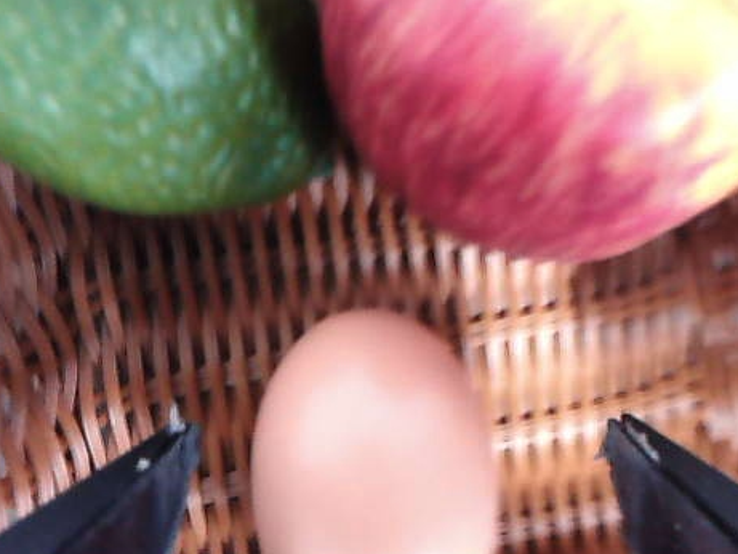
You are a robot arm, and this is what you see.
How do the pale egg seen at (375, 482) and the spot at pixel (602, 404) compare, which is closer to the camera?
the pale egg seen at (375, 482)

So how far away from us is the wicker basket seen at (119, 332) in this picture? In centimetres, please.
approximately 15.4 centimetres

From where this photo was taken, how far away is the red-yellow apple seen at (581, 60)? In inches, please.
approximately 3.0 inches

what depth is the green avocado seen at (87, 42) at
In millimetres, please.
approximately 97 millimetres

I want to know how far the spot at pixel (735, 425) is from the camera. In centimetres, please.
approximately 14.6 centimetres

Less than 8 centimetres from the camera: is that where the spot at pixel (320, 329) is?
no

